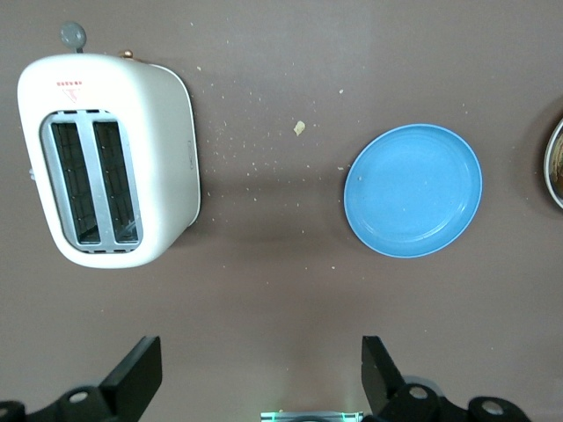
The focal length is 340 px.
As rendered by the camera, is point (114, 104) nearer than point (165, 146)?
Yes

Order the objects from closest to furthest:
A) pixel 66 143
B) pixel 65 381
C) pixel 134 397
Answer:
pixel 134 397 → pixel 66 143 → pixel 65 381

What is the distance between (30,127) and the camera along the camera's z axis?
1.084ft

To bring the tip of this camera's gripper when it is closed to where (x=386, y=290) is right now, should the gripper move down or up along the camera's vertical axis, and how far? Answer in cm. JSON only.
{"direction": "down", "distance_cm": 6.4}

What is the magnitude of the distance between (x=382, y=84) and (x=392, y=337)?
0.42 meters

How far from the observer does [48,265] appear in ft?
1.82

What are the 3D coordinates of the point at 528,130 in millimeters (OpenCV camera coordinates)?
(349, -120, 484)

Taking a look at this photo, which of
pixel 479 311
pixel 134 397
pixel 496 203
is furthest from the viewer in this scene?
pixel 479 311

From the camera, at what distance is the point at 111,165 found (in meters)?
0.37

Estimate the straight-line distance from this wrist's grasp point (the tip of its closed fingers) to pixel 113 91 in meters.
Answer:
0.28

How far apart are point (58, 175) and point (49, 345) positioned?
41.8 cm

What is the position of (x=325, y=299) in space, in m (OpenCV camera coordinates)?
(0.068, 0.142, 0.571)

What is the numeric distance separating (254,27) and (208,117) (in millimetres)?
133

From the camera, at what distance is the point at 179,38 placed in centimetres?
45.1

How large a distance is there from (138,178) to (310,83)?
26.4cm

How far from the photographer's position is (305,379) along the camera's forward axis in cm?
62.2

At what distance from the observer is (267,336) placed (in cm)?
59.5

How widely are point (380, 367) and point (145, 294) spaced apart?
529 mm

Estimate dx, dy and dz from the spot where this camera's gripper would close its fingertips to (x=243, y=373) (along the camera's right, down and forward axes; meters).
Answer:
(-0.065, 0.227, 0.455)

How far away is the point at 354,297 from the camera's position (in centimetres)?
56.9

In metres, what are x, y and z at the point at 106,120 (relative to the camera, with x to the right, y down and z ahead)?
(-0.176, -0.093, 0.334)

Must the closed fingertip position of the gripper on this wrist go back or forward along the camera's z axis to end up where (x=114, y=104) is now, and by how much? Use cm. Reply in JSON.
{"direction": "forward", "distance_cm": 15.9}

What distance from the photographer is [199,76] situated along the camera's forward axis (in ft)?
1.52

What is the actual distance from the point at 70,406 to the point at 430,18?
528mm

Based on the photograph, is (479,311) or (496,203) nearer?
(496,203)

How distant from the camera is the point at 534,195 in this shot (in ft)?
1.68

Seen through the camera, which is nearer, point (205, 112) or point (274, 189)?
point (205, 112)
